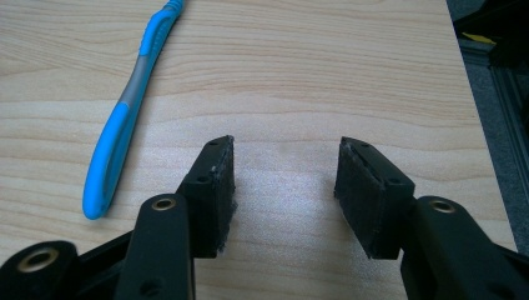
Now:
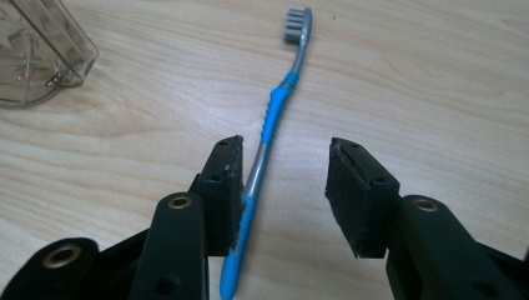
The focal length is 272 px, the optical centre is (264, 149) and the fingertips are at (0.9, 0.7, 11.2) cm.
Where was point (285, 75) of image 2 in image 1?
[166, 2]
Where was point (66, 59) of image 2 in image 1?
out of view
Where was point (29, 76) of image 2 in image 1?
out of view
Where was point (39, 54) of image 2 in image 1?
out of view
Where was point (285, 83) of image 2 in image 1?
[165, 7]
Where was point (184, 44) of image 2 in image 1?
out of view
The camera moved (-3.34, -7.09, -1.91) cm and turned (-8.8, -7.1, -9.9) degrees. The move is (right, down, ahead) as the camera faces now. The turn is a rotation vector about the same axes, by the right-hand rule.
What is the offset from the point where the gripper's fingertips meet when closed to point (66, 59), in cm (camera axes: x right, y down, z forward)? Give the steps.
Match in image 1: out of view, so can't triangulate
Depth ≈ 14.3 cm
Right of the camera = (x - centre x) × depth / focal length = (66 - 264) × 14.3 / 272 = -10.4 cm
Down from the camera = (y - centre y) × depth / focal length = (59 - 149) × 14.3 / 272 = -4.7 cm
Offset = (right, down, depth) - fingertips = (-10.4, -4.7, 14.3) - (0.9, 0.7, 11.2) = (-11.3, -5.4, 3.1) cm
Is that point where the fingertips would close? no
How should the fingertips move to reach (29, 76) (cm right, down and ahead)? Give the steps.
Match in image 1: out of view, so can't triangulate
Depth ≈ 15.6 cm
Right of the camera = (x - centre x) × depth / focal length = (29 - 264) × 15.6 / 272 = -13.5 cm
Down from the camera = (y - centre y) × depth / focal length = (76 - 149) × 15.6 / 272 = -4.2 cm
Offset = (right, down, depth) - fingertips = (-13.5, -4.2, 15.6) - (0.9, 0.7, 11.2) = (-14.4, -4.9, 4.4) cm
Is that point where the fingertips would close? no
